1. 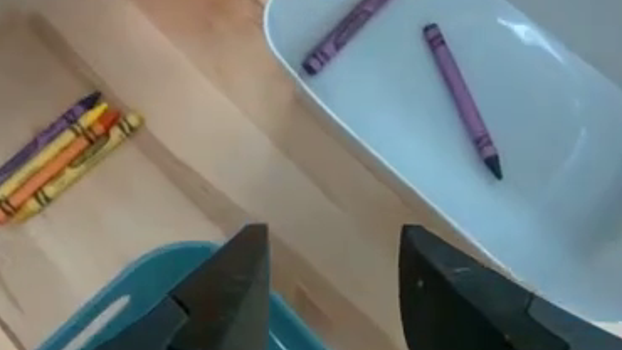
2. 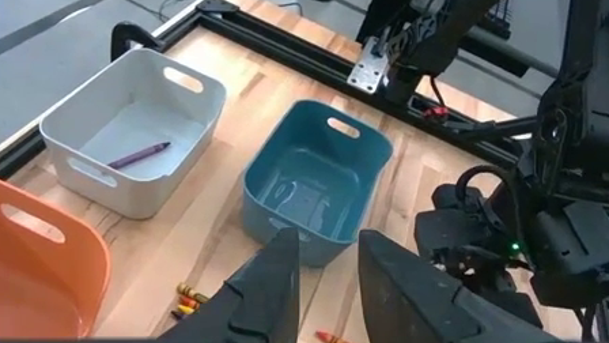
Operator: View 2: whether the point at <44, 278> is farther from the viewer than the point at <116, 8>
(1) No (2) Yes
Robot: 1
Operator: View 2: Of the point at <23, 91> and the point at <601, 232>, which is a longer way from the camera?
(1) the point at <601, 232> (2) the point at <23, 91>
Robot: 2
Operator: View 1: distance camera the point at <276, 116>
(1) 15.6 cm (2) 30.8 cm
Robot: 2
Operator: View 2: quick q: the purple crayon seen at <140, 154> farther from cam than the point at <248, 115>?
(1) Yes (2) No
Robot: 2
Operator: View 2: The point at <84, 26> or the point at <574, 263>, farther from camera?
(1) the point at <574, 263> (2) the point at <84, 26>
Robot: 2
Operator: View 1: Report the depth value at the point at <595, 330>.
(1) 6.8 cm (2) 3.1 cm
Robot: 1
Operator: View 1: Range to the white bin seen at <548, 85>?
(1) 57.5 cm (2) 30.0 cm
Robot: 2
